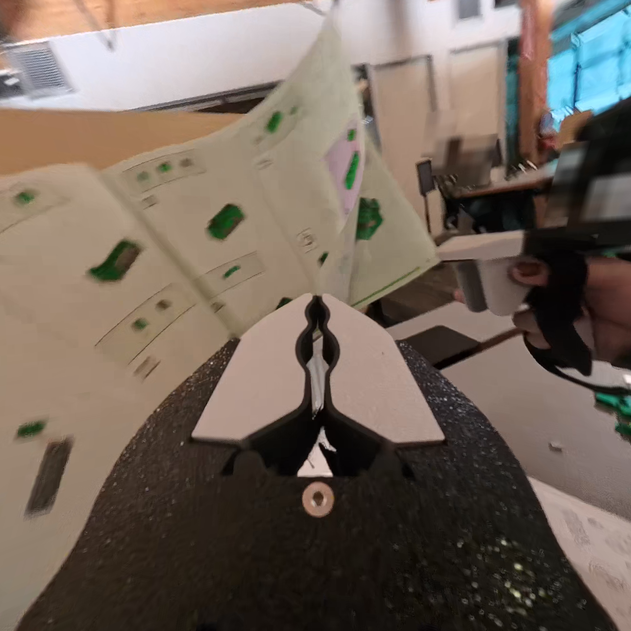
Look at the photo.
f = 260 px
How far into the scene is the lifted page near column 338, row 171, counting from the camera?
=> about 8.1 inches
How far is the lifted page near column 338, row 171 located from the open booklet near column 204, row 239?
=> about 4.5 inches
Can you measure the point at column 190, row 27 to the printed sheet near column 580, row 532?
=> about 170.2 inches
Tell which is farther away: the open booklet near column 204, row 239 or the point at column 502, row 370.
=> the point at column 502, row 370
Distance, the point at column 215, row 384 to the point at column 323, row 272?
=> about 4.3 inches
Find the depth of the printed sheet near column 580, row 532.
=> about 7.5 inches
